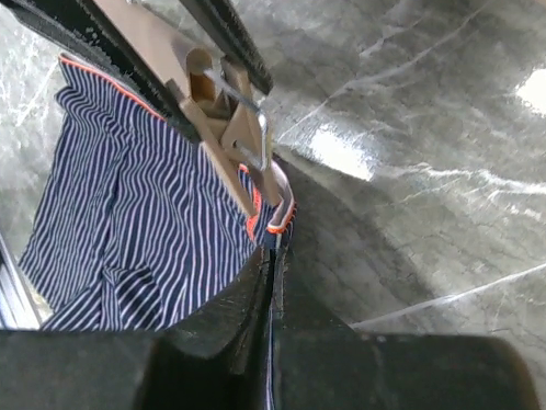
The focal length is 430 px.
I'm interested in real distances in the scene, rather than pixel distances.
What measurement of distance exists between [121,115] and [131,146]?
2.4 cm

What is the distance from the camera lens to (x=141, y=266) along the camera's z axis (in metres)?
0.308

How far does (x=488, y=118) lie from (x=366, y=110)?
5.4 cm

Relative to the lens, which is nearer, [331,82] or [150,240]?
[331,82]

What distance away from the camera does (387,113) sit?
7.57 inches

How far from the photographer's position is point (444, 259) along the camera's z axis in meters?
0.179

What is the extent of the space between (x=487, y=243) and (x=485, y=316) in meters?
0.029

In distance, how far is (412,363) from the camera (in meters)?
0.032

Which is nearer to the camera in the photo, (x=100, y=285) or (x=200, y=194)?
(x=200, y=194)

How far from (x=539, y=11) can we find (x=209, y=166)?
18.0 cm

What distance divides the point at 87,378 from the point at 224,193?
0.731ft

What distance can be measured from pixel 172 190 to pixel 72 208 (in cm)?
13.6

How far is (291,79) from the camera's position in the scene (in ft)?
0.741

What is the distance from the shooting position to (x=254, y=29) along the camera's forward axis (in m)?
0.240

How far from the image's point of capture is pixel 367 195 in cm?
20.1

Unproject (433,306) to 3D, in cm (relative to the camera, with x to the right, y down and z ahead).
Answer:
(6.9, 4.4, 18.4)

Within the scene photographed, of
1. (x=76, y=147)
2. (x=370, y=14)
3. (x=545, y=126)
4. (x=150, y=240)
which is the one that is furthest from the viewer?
(x=76, y=147)

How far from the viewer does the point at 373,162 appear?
0.198m

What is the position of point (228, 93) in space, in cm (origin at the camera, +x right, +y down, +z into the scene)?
(-1.4, -3.6, 14.0)

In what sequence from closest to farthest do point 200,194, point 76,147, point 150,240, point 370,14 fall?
point 370,14
point 200,194
point 150,240
point 76,147

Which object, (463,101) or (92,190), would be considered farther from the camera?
(92,190)

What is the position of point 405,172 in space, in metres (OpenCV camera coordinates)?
(0.058, -0.014, 0.189)

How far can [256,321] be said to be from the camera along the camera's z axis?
0.086 metres
